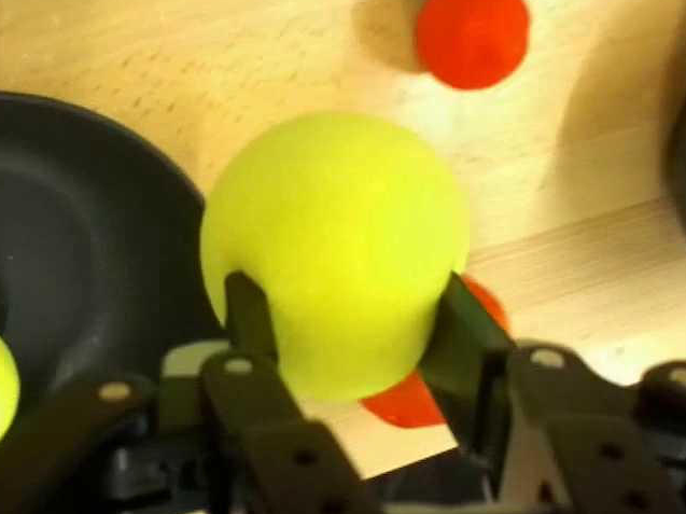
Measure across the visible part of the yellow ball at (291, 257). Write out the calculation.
Physical size ~ 5.3 cm
Edge pixels: (201, 244), (449, 280)
Size in the image = sqrt((449 - 201)**2 + (280 - 244)**2) = 251 px
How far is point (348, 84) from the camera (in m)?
0.32
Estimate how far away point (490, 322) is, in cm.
14.2
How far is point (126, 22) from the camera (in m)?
0.28
